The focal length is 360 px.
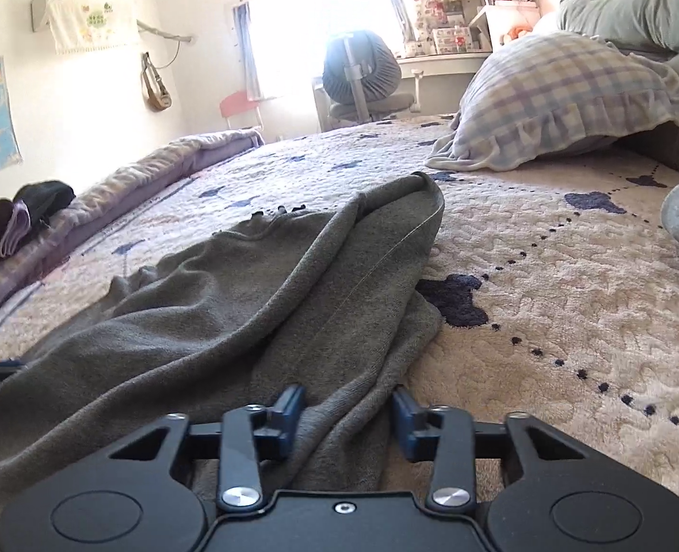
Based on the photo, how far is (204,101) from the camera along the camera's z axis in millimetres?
2684

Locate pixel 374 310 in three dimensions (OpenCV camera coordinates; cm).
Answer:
(1.7, 1.6, 17.2)

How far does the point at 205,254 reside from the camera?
31.9 centimetres

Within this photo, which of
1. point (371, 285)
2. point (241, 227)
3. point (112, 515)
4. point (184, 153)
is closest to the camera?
point (112, 515)

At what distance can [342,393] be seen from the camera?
135 mm

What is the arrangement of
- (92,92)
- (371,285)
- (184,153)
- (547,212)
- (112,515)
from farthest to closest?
(92,92) → (184,153) → (547,212) → (371,285) → (112,515)

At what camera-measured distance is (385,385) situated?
0.14m

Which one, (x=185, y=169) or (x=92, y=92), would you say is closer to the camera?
(x=185, y=169)

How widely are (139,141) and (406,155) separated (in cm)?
251.0

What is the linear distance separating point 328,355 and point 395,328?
3.4cm

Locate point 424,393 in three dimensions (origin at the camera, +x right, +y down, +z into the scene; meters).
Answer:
(0.040, 0.055, 0.157)

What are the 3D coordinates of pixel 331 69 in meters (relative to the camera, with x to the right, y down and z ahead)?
(-0.045, -1.053, 1.603)

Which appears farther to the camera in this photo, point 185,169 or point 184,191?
point 185,169

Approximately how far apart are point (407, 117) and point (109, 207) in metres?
1.59

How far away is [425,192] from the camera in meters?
0.26

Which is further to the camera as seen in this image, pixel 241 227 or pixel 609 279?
pixel 241 227

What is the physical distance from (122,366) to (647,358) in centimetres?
30.4

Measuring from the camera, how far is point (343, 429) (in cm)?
11.9

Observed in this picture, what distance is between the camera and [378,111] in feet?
5.59

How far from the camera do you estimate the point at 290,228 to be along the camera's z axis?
1.075ft

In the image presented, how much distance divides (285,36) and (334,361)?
2.95 m

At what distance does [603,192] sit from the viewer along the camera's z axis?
0.30 m

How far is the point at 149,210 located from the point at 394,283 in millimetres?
784
